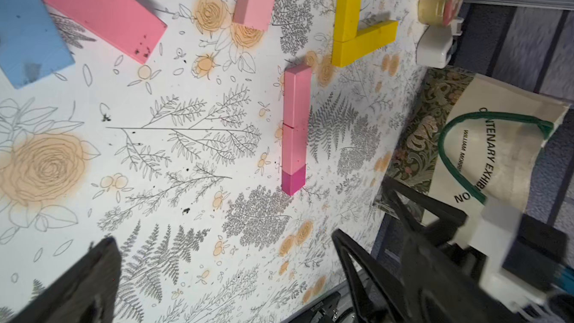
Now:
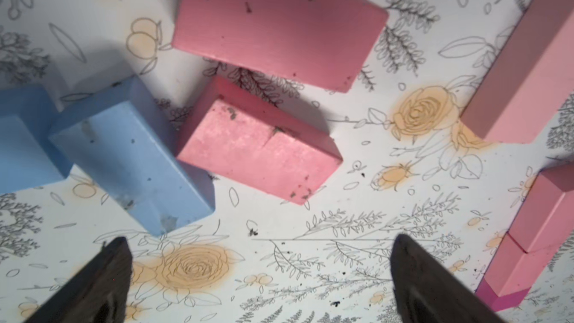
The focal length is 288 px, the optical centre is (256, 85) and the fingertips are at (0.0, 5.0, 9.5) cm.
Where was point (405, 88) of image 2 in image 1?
out of view
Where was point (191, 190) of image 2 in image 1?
[56, 35]
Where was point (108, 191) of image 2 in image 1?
out of view
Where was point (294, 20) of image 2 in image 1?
out of view
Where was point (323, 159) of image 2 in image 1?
[156, 22]
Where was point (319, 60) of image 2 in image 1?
out of view
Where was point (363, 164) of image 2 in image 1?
[183, 52]
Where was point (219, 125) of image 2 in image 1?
out of view
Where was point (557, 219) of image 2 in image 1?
[298, 96]
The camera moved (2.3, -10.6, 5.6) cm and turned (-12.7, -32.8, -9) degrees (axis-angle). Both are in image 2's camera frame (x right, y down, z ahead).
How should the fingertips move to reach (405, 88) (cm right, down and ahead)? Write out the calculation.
Same point in image 1: out of view, so can't triangulate
Estimated depth ≈ 12.2 cm
Right of the camera = (x − centre x) × depth ÷ focal length = (405 − 256) × 12.2 ÷ 288 = 6.3 cm
Down from the camera = (y − centre y) × depth ÷ focal length = (88 − 85) × 12.2 ÷ 288 = 0.1 cm
From the fingertips = (right, down, depth) − fingertips = (6.3, 0.1, 12.2) − (0.0, 5.0, 9.5) = (6.3, -4.9, 2.7) cm
Between the fingers? no
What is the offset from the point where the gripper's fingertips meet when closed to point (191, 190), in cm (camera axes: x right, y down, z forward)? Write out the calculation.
Same point in image 1: (56, 35)
Lens distortion: small
With the camera's turn undone = (56, 35) rotated by (12.7, 32.8, 9) degrees = (254, -36)
Parallax in y = -36 − 190 = -226 px
Pixels from centre = -36 − 85 = -121 px
Depth = (focal length × move down − pixels from centre × move ahead) ÷ parallax = (288 × (-10.6) − (-121) × 5.6) ÷ (-226) = (-3052.8 − (-677.6)) ÷ (-226) = -2375.2 ÷ (-226) = 10.5 cm
Right of the camera ≈ -2.4 cm
Down from the camera ≈ 3.6 cm
From the fingertips = (right, down, depth) − fingertips = (-2.4, 3.6, 10.5) − (0.0, 5.0, 9.5) = (-2.4, -1.4, 1.0) cm
Between the fingers? no
